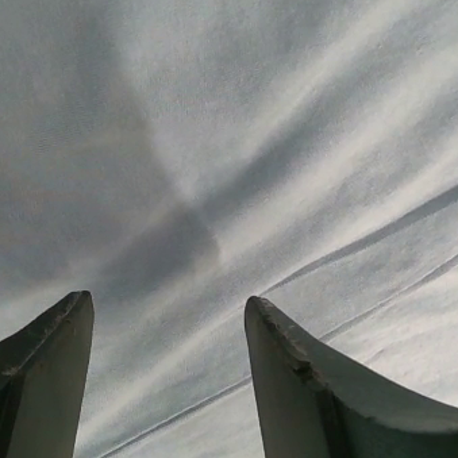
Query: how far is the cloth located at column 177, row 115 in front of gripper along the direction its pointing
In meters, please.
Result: 0.039m
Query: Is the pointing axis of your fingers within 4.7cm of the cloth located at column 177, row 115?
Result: yep
